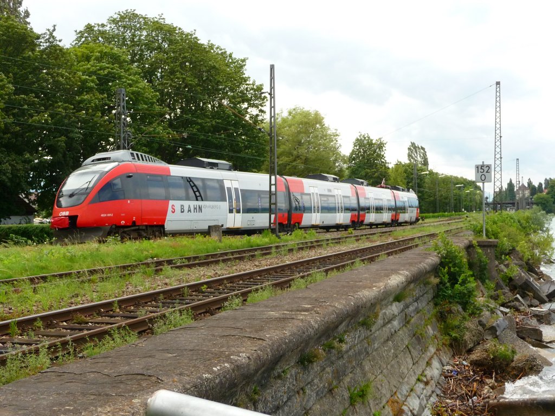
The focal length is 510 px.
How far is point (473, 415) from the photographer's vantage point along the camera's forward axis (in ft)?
20.1

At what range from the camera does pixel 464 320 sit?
8828mm

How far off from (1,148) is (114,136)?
6.89 metres

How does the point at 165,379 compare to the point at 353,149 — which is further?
the point at 353,149

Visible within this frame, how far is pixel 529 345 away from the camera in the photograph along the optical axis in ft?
29.3

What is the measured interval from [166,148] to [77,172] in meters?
20.0

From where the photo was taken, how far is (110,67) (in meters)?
34.2

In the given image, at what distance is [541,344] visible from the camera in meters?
9.85

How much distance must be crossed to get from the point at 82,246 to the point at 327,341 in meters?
12.0

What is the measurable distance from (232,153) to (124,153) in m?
23.1

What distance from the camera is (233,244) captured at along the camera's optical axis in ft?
57.9

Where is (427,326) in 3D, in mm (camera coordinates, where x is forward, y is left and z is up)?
(7918, -2328, -1842)

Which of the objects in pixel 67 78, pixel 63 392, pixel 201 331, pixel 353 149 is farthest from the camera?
pixel 353 149

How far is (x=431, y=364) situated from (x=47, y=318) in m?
5.20

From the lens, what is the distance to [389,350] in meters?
6.06

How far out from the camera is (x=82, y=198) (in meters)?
16.8

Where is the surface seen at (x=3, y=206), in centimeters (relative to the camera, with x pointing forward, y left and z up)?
(2980, 1596, 8)

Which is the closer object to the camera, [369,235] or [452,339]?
[452,339]

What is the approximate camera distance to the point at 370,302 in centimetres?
547

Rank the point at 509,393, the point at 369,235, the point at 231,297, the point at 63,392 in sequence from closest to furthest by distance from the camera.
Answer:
the point at 63,392 < the point at 509,393 < the point at 231,297 < the point at 369,235

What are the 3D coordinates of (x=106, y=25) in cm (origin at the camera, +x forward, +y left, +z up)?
(4162, 1392, 1484)

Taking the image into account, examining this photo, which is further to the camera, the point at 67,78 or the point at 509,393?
the point at 67,78

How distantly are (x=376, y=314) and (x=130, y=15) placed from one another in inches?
1647
